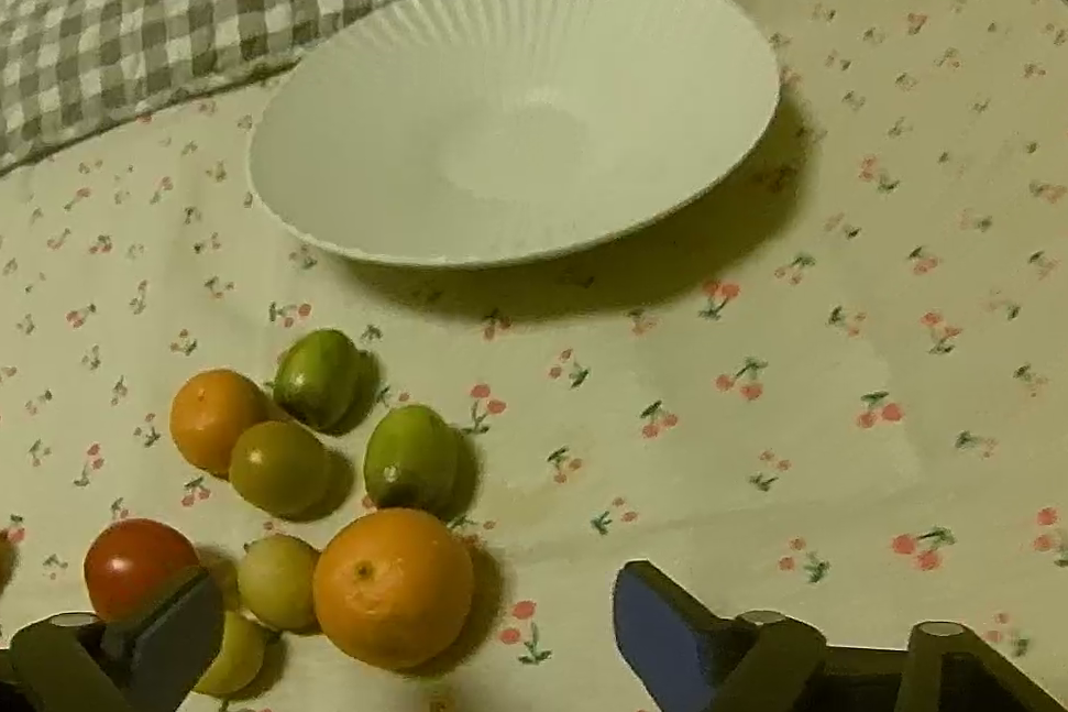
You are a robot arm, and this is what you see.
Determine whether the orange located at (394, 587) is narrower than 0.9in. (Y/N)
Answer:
N.
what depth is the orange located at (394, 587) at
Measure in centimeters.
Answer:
Approx. 19.4cm.
